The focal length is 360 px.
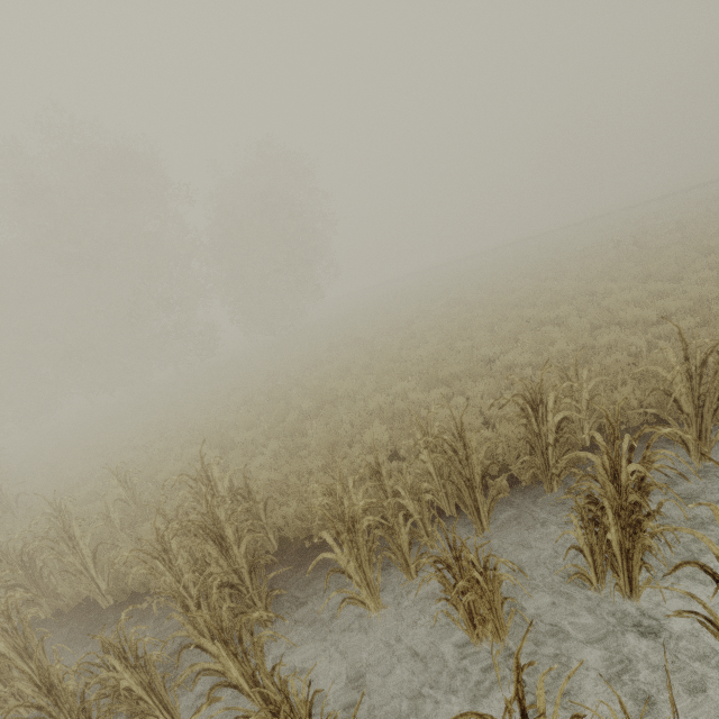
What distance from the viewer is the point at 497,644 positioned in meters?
3.47

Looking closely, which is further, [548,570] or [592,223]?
[592,223]

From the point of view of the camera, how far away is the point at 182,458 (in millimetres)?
10383

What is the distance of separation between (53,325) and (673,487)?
33.2 meters

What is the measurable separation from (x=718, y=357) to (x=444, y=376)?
5202 mm

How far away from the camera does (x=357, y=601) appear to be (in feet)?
13.4

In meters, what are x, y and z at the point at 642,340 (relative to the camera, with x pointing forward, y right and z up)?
(7.55, 5.93, 0.39)

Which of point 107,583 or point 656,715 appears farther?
point 107,583

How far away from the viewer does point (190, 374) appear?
29.3 m

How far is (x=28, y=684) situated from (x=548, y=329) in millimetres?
11992

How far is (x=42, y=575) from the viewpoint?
6363mm

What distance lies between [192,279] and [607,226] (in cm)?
3024

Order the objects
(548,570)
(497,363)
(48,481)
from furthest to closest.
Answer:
(48,481) → (497,363) → (548,570)

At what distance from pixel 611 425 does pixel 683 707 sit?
220 centimetres

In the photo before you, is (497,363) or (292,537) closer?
(292,537)

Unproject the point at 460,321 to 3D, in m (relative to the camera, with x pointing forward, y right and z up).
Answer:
(13.98, 3.91, 1.46)

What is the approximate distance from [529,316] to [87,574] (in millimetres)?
13586

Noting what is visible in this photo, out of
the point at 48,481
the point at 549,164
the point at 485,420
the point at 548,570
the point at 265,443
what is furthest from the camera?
the point at 549,164

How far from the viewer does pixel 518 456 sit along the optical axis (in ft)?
19.7

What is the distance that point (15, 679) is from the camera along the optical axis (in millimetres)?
4355

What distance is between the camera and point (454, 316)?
15883 mm

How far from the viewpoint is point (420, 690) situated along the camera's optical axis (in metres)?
3.46

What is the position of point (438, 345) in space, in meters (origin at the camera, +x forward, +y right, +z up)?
(12.88, 2.84, 0.50)
